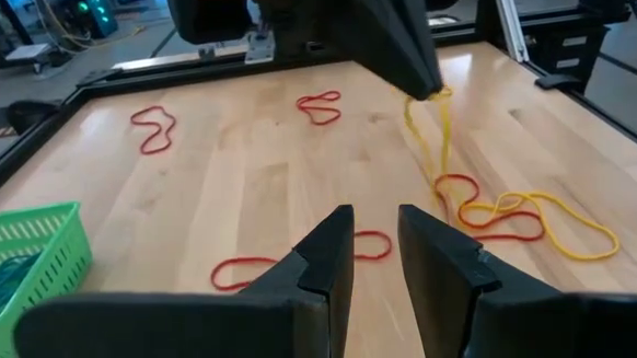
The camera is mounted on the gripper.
Query: tcp to the green basket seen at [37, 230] along the approach axis, how far
Result: 16.3 cm
Query: how far left right up down to get on the green basket
Result: 27.1 cm left and 9.9 cm down
